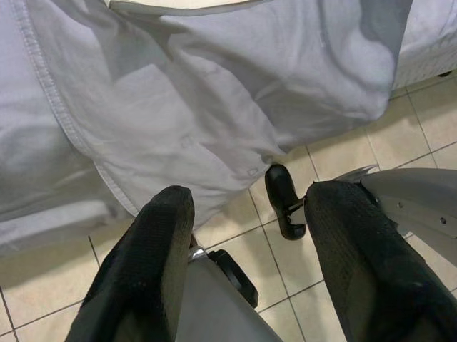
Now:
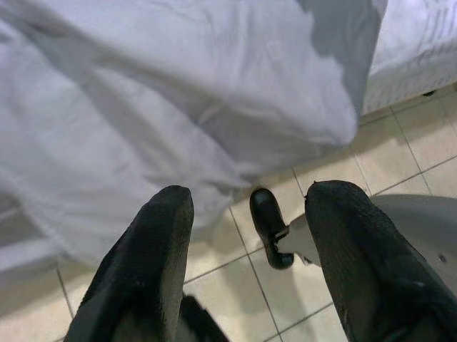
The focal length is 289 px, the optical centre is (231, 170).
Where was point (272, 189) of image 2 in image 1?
[287, 165]
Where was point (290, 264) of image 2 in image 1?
[301, 235]
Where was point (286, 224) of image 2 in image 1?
[299, 197]
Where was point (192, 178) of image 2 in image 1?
[243, 146]
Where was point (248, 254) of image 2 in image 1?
[262, 225]
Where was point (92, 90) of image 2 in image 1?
[173, 69]
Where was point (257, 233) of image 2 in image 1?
[271, 206]
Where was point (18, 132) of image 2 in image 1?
[109, 103]
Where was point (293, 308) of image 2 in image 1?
[302, 274]
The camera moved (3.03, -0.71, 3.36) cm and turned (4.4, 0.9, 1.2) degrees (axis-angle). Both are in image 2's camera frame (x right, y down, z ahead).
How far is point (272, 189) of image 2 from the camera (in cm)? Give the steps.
Same point in image 1: (287, 165)
Lens distortion: small
Without the rotation = (287, 165) rotated by (-4.4, -0.9, -1.2) degrees = (282, 186)
Parallax in x = 282 − 272 = 10 px
Pixels from centre = 282 − 231 = 51 px
Depth = (focal length × move right − pixels from centre × move ahead) ÷ parallax = (289 × 3.03 − 51 × 3.36) ÷ 10 = (875.67 − 171.36) ÷ 10 = 704.31 ÷ 10 = 70.4 cm
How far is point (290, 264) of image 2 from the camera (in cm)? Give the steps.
Same point in image 1: (301, 235)
Lens distortion: small
Without the rotation = (301, 235) rotated by (-4.4, -0.9, -1.2) degrees = (299, 257)
Parallax in x = 299 − 290 = 9 px, too small to triangulate
Depth ≈ 67.8 cm
